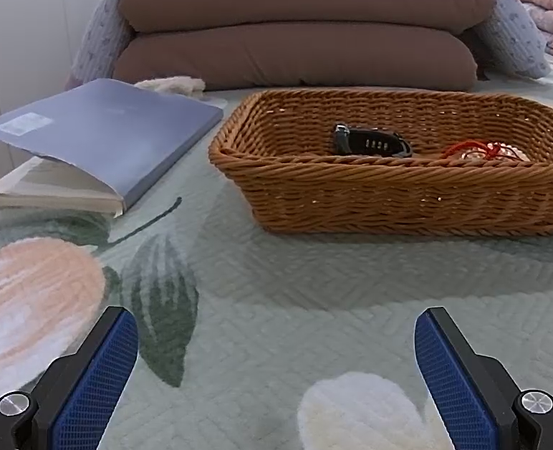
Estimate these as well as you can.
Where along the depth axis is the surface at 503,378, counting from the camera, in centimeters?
That's 8.1 cm.

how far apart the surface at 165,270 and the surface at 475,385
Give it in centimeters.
22.3 cm or so.

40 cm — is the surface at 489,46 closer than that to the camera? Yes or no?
No

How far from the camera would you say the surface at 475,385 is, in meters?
Close to 0.080 m.

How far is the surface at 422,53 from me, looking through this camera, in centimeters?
About 64.4 cm from the camera.

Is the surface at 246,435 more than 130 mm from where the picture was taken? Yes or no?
Yes

